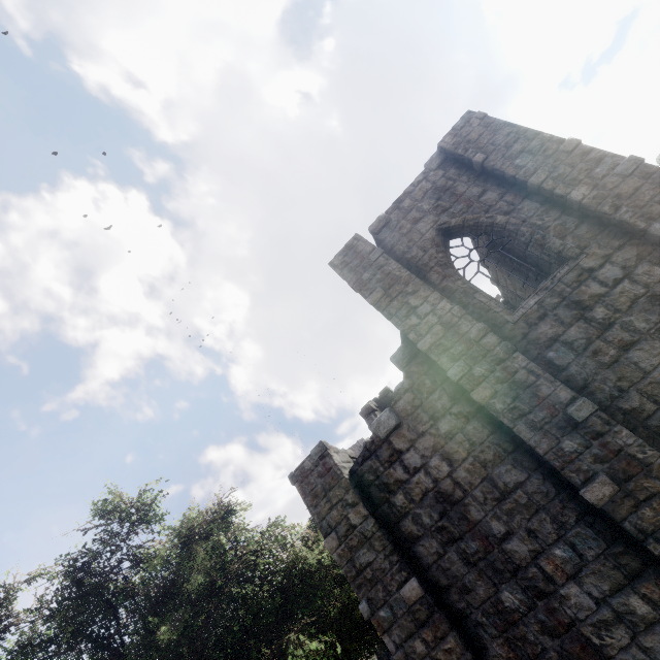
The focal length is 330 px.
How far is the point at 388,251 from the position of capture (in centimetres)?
972

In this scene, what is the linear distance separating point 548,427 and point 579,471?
82 centimetres

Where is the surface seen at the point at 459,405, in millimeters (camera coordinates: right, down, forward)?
(2888, 1691, 7363)

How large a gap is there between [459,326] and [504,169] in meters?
4.31

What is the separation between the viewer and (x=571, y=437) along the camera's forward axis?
19.6 ft

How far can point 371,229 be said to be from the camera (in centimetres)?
1023

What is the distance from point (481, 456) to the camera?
686cm

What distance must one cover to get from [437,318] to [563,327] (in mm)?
2521

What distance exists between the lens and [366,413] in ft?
55.1

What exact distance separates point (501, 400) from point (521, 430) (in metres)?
0.64

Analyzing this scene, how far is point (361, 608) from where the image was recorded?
6.77 m

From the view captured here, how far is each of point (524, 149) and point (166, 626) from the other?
48.2 feet

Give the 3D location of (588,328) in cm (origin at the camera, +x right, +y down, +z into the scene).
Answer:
(522, -3, 666)

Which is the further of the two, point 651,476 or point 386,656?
point 386,656

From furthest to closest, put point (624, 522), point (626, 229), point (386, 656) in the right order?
1. point (386, 656)
2. point (626, 229)
3. point (624, 522)

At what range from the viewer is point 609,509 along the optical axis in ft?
17.9

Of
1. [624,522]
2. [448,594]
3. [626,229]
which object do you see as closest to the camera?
[624,522]

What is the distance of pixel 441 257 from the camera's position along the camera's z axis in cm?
884

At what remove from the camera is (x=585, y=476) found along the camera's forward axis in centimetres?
572

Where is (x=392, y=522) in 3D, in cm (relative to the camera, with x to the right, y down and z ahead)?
(138, 425, 729)

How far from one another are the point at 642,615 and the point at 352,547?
16.1ft

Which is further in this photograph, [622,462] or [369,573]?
[369,573]

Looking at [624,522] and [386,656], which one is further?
[386,656]
